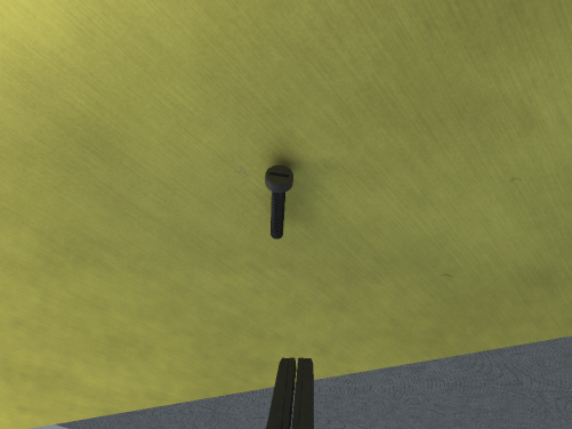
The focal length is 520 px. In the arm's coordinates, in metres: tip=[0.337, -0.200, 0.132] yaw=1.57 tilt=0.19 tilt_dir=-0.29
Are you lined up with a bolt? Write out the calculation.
Bolt: at (279, 184)
Spot straight below the gripper: (316, 222)
Offset right in the picture ≈ -0.008 m
Offset up in the picture ≈ 0.026 m
Picture right, in the arm's axes = (cos(yaw), sin(yaw)) = (cos(1.57), sin(1.57)) = (0.001, 1.000)
Picture up, in the arm's axes = (-sin(yaw), cos(yaw)) = (-1.000, 0.001)
Move = offset right * picture right + offset up * picture up = -0.008 * (0.001, 1.000) + 0.026 * (-1.000, 0.001) = (-0.026, -0.008) m
New position = tip + move = (0.337, -0.200) + (-0.026, -0.008) = (0.311, -0.208) m
Length of the move = sqrt((-0.026)^2 + (-0.008)^2) = 0.027 m
Lined up (within 0.02 m)? 0.027 >= 0.02, so no
